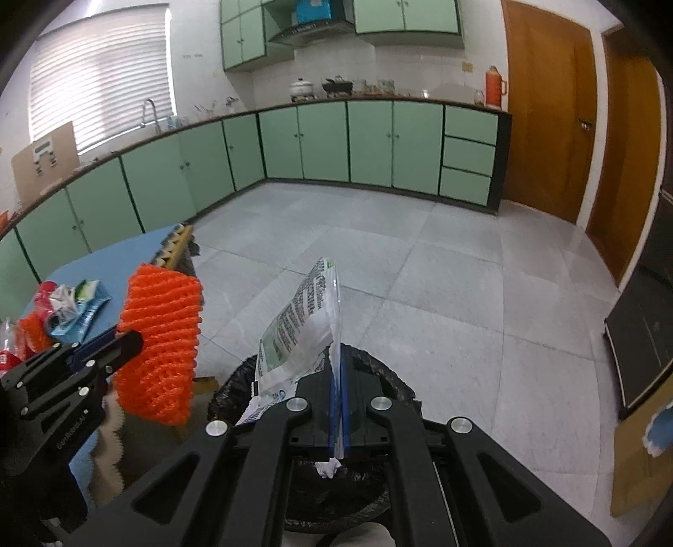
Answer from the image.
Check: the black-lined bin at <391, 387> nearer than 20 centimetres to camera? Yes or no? No
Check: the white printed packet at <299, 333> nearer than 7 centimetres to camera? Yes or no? No
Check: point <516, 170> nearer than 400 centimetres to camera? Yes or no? Yes
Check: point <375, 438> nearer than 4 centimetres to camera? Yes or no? No
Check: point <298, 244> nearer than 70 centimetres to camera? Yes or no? No
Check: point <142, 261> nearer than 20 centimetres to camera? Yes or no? No
